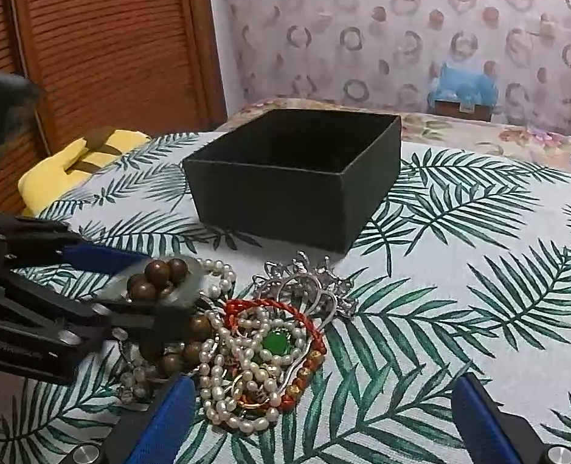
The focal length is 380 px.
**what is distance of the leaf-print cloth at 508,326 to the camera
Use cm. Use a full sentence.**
Seen from the camera, the leaf-print cloth at 508,326 lies at a depth of 16.9 cm.

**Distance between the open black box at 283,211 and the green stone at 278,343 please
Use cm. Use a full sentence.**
The segment joining the open black box at 283,211 and the green stone at 278,343 has a length of 9.8 cm.

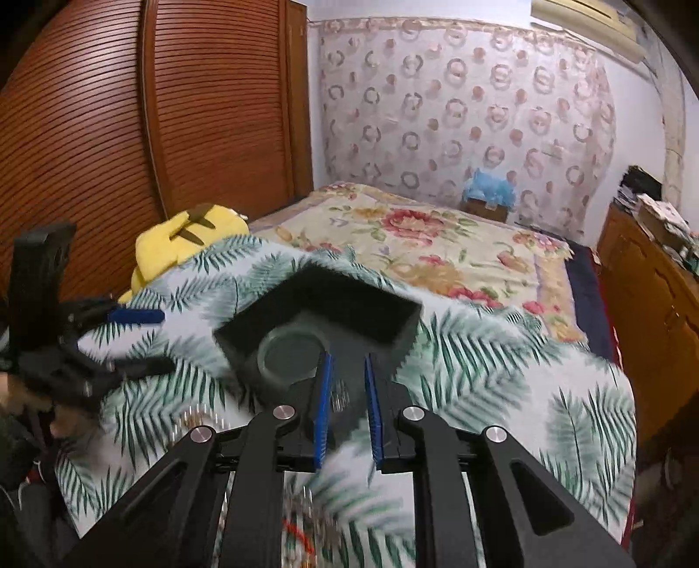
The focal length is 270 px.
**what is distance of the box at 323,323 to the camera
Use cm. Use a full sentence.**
Seen from the camera, the box at 323,323 lies at a depth of 28.3 cm.

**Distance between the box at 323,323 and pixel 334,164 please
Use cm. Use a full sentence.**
The segment joining the box at 323,323 and pixel 334,164 has a length of 220.1 cm.

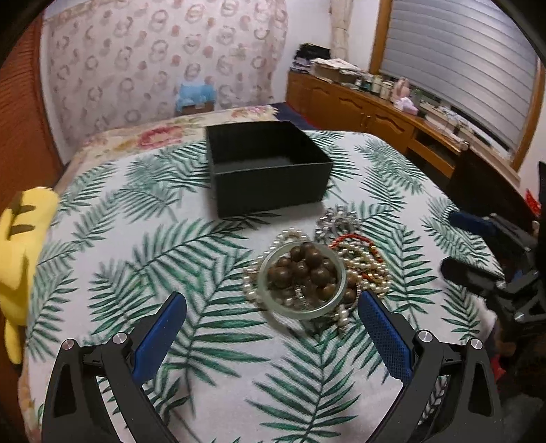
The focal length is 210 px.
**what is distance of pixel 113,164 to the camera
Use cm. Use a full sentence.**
Seen from the camera, pixel 113,164 lies at a depth of 28.6 cm.

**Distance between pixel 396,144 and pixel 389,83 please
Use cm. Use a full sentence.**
The segment joining pixel 396,144 and pixel 389,83 has a length of 66.1 cm.

